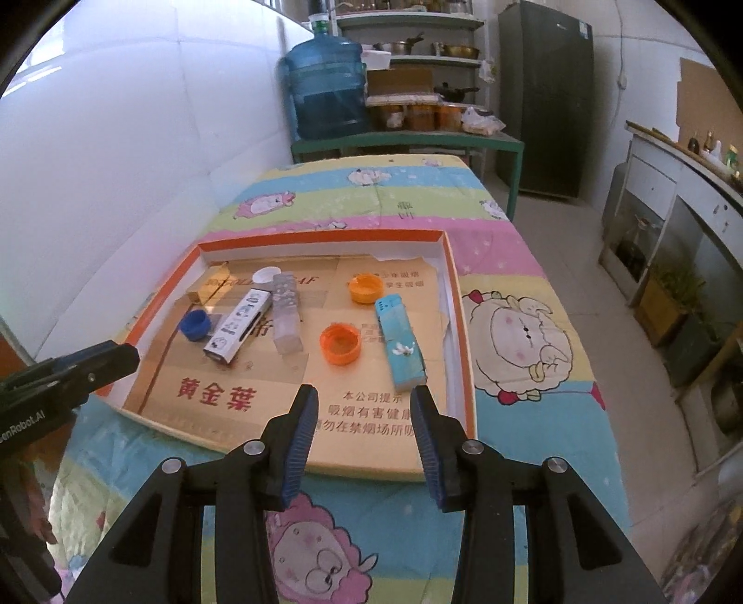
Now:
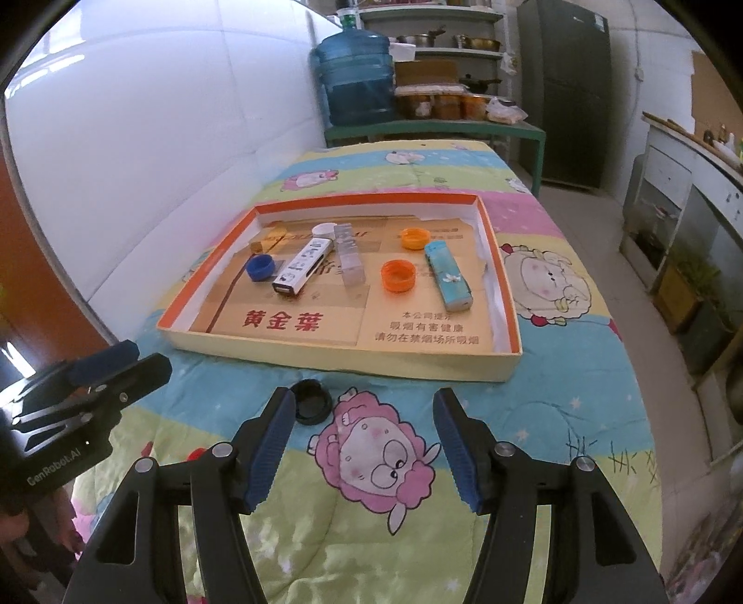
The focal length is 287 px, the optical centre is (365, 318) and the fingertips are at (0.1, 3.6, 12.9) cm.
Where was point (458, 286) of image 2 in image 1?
[410, 361]
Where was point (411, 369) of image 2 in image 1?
[348, 468]
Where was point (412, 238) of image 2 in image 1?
[363, 288]
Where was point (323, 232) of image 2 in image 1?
[263, 281]
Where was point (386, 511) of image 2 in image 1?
out of view
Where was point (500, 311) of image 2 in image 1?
[459, 394]
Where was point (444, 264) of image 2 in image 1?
[396, 329]
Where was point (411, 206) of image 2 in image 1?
[367, 244]
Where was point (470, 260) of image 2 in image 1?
[430, 317]
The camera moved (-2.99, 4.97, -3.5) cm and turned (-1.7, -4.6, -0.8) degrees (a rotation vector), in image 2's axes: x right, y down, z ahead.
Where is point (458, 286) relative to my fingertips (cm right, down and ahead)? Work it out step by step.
Same point in image 1: (410, 361)
Lens distortion: small
With the camera's turn undone = (410, 361) rotated by (1.7, 4.6, 0.8) degrees = (433, 354)
Disparity in y = 354 − 286 = 68 px
Pixels from centre = 354 − 318 = 36 px
Depth = (focal length × move down − pixels from centre × move ahead) ÷ disparity = (287 × 4.97 − 36 × (-3.5)) ÷ 68 = (1426.39 − (-126)) ÷ 68 = 1552.39 ÷ 68 = 22.8 cm
Right of the camera ≈ 7.7 cm
Down from the camera ≈ -2.6 cm
From the fingertips = (right, down, depth) − fingertips = (7.7, -2.6, 22.8) − (0.1, 3.6, 12.9) = (7.6, -6.2, 9.9) cm
Would the fingertips close on that exact spot? no
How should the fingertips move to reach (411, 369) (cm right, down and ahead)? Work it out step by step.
Same point in image 1: (348, 468)
Lens distortion: too large to triangulate
Estimated depth ≈ 18.0 cm
Right of the camera = (x − centre x) × depth ÷ focal length = (411 − 365) × 18.0 ÷ 287 = 2.9 cm
Down from the camera = (y − centre y) × depth ÷ focal length = (369 − 318) × 18.0 ÷ 287 = 3.2 cm
From the fingertips = (right, down, depth) − fingertips = (2.9, 3.2, 18.0) − (0.1, 3.6, 12.9) = (2.8, -0.4, 5.1) cm
Would the fingertips close on that exact spot? no
